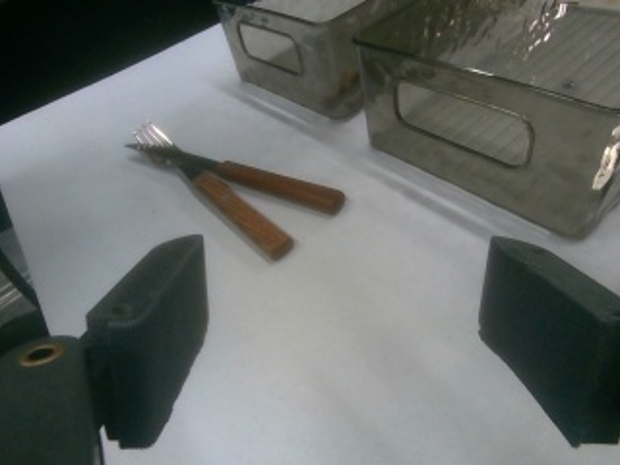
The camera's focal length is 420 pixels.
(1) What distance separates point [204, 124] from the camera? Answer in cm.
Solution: Around 36.9 cm
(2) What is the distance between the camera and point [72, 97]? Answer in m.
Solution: Around 0.465 m
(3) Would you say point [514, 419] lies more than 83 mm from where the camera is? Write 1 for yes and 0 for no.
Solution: 1
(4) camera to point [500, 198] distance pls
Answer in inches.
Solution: Around 9.1 in
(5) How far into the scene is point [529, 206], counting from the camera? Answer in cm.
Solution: Around 21.9 cm
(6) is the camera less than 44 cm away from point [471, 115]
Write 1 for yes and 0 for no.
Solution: 1
